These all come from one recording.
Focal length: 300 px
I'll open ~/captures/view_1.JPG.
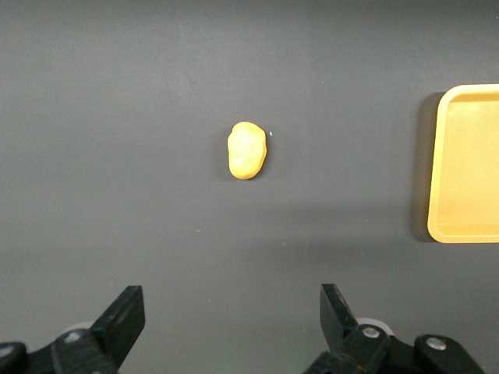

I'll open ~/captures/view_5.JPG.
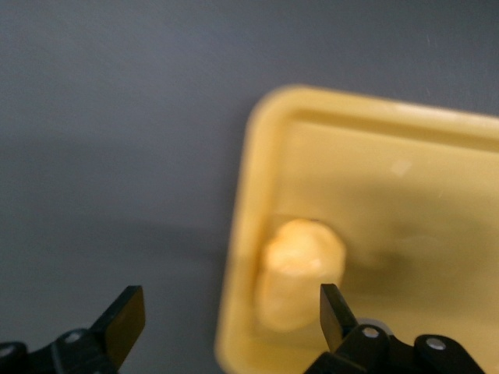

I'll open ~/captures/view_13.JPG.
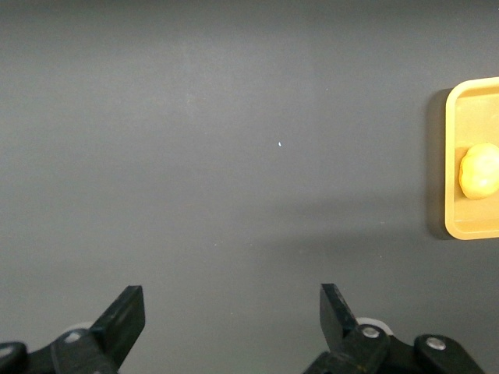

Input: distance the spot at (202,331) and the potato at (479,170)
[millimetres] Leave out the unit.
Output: 566
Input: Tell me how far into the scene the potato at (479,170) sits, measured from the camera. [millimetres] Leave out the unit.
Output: 473
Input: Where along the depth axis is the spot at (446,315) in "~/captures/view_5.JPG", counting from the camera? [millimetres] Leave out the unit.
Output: 285
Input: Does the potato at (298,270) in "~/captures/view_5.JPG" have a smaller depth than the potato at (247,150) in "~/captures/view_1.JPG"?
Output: Yes.
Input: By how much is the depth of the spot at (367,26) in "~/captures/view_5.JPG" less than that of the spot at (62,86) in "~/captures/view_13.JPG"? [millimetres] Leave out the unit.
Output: 292
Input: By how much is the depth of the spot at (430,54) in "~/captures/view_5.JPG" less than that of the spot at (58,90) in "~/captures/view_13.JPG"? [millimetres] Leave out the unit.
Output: 290
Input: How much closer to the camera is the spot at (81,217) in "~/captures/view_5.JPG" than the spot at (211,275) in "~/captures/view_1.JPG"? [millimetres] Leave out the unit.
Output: 293
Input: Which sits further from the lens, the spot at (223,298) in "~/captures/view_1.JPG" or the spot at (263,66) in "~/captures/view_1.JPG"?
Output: spot at (223,298) in "~/captures/view_1.JPG"
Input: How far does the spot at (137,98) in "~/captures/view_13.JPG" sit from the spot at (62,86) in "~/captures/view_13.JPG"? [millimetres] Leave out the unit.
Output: 136
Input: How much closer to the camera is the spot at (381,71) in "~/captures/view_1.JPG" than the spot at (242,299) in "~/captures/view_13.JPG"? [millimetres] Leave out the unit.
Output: 85
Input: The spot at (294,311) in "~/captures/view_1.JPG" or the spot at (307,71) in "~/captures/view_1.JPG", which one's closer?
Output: spot at (307,71) in "~/captures/view_1.JPG"
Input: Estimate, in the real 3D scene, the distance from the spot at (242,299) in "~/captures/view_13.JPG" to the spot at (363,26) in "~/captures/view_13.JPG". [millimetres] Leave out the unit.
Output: 523
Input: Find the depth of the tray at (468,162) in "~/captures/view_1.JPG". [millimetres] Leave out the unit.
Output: 516
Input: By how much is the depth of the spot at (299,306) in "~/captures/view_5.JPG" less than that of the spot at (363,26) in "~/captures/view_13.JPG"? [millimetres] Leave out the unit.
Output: 256
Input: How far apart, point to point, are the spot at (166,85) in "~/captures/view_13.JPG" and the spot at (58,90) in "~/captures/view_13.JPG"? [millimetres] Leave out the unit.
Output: 193
